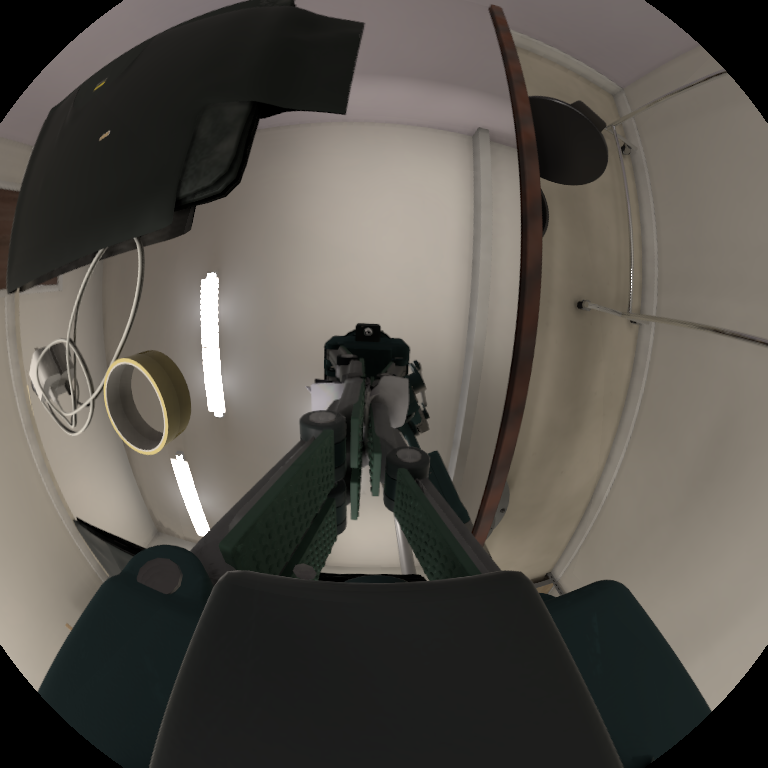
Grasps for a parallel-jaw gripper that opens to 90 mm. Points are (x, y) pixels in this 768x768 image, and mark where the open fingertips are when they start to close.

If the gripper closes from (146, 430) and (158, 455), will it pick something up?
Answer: Yes

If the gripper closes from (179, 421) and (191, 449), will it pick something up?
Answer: No

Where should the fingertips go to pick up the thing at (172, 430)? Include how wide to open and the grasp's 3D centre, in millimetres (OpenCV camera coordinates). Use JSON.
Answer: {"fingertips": [[154, 428], [169, 457]], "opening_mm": 29, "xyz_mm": [-195, 52, 188]}

